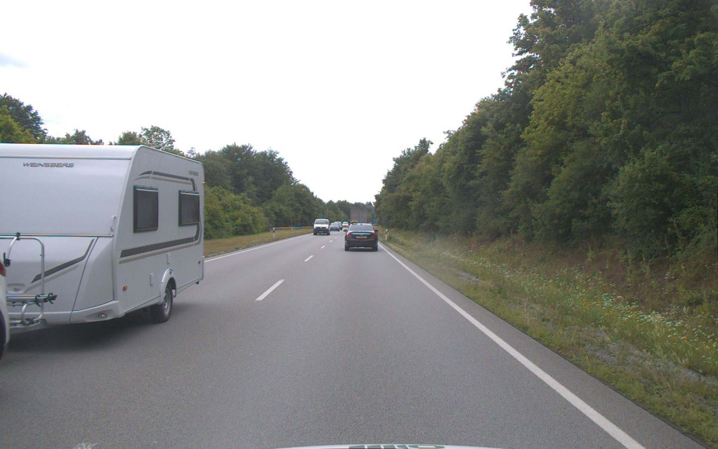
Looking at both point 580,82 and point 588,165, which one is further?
point 580,82

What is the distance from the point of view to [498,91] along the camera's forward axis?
2797 cm

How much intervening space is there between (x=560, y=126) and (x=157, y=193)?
17597mm

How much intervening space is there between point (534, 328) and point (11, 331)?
6.53 meters

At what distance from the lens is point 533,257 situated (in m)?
22.7

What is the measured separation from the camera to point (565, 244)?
21.1m

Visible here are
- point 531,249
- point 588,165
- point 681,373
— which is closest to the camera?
point 681,373

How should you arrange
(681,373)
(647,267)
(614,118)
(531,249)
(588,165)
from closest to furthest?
(681,373)
(647,267)
(614,118)
(588,165)
(531,249)

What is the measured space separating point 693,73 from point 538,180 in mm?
8966

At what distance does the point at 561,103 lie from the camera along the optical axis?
2201 cm

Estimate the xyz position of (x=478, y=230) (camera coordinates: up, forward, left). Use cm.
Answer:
(-54, 3451, -646)

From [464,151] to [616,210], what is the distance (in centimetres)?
2105

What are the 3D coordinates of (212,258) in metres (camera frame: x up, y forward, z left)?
(-0.72, 12.08, 3.04)

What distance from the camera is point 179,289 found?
9694mm

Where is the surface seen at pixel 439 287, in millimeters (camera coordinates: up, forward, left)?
(-1538, 14523, -1789)

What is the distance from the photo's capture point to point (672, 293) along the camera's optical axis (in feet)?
40.8

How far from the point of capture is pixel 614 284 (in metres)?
14.9

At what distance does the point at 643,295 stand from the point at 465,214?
74.4 feet

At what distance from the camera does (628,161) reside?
15385 mm

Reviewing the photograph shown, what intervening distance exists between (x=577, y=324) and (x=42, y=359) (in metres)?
7.78

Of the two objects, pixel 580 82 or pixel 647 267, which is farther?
pixel 580 82

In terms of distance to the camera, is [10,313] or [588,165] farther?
[588,165]

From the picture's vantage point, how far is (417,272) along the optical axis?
61.7 ft
